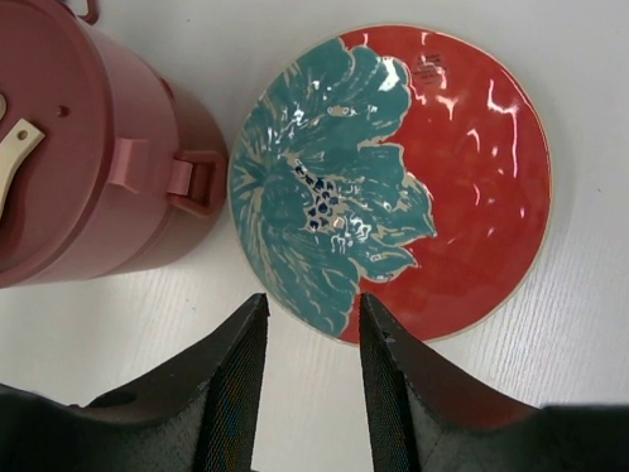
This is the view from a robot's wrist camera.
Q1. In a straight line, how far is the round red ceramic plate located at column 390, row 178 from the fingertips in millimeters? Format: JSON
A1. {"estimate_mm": 207}

